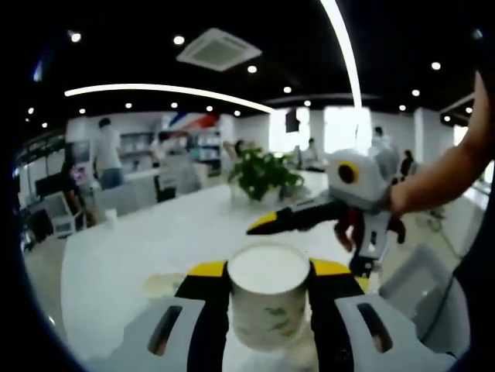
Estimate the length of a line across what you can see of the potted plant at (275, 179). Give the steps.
Physical size: about 36.0 cm
Edge pixels: (234, 168), (301, 186)
Size in pixels = sqrt((301 - 234)^2 + (186 - 168)^2) = 69 px
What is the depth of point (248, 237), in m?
0.587
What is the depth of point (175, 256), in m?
0.452
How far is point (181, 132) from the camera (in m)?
4.722
